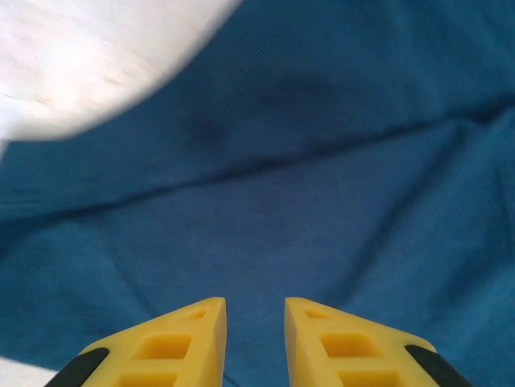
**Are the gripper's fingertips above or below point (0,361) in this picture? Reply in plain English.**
The gripper's fingertips appear above point (0,361) in the picture.

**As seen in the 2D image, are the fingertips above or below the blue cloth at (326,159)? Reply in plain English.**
The fingertips appear below the blue cloth at (326,159) in the 2D image.

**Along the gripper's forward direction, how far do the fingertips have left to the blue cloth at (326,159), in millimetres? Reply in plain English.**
Only counting the approach direction, the blue cloth at (326,159) is forward of the fingertip plane by 63 mm.

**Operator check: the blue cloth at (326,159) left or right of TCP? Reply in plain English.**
To grasp the blue cloth at (326,159), the jaws have to slide right.

